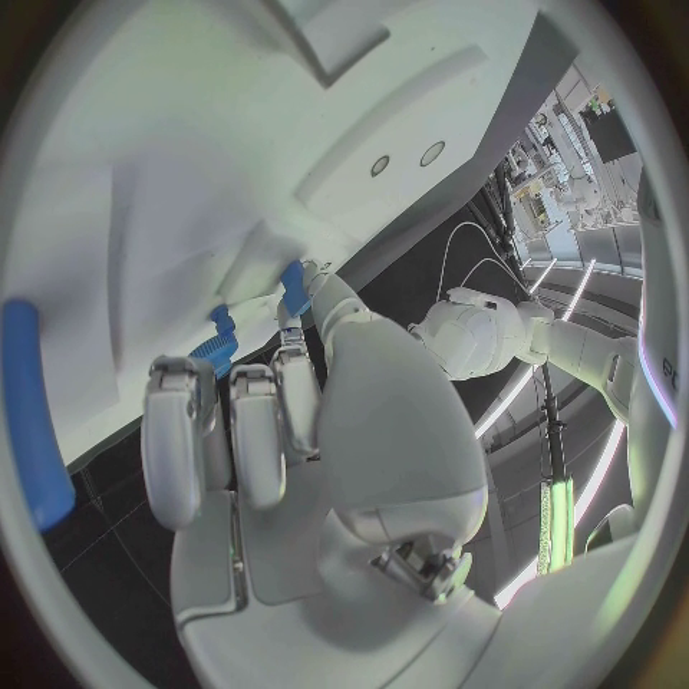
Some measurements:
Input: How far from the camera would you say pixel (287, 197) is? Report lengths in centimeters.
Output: ~7.8 centimeters
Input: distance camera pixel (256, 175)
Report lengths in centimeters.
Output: ~5.6 centimeters
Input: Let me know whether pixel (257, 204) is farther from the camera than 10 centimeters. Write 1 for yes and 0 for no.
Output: 0
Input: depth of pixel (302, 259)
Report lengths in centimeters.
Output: ~13.6 centimeters
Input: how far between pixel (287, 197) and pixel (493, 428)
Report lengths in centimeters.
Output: ~365.9 centimeters
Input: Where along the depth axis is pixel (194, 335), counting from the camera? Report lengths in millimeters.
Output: ~119 millimeters
